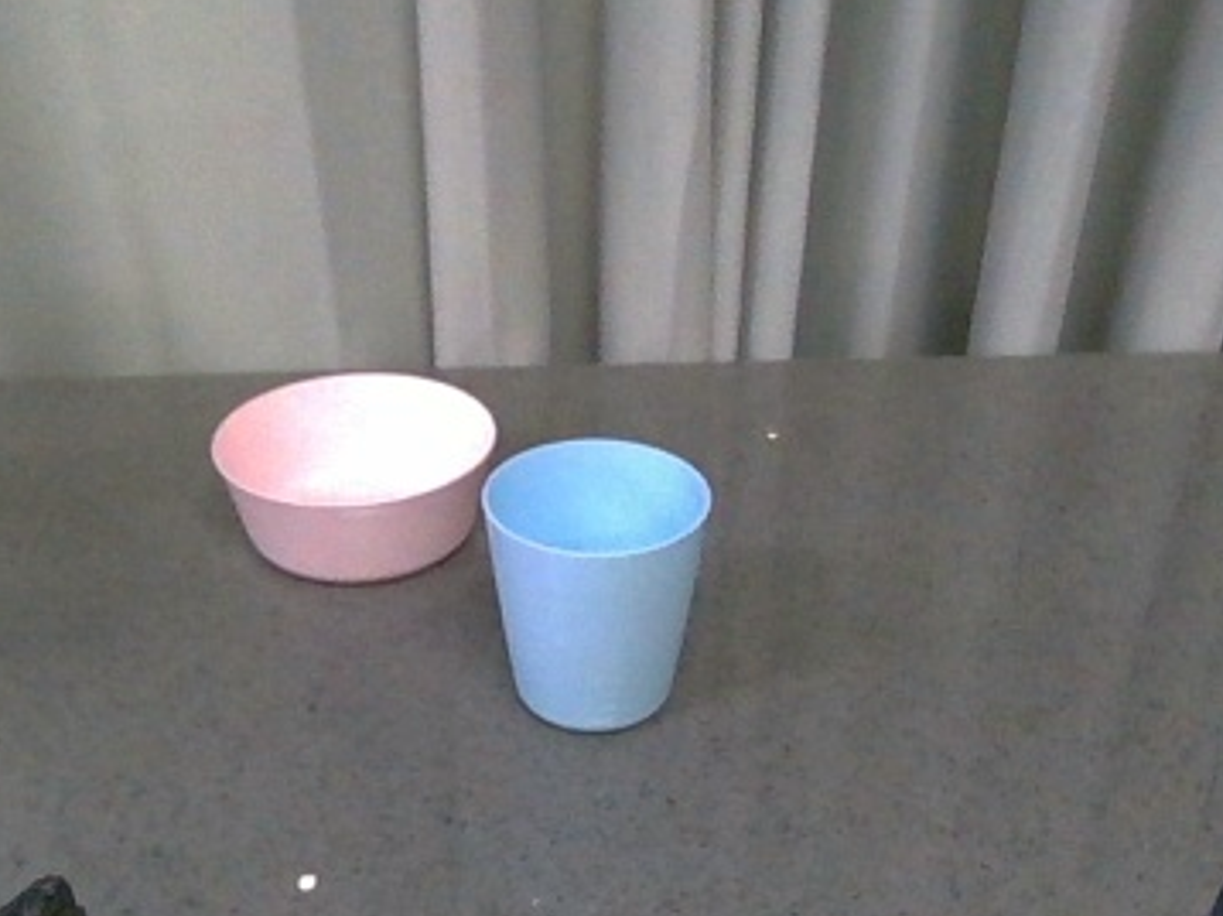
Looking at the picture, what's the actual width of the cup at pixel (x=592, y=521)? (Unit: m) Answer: Roughly 0.065 meters.
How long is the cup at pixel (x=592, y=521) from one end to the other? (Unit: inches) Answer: close to 4.1 inches
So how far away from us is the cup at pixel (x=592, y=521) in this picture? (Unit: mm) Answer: It's roughly 500 millimeters from the lens.
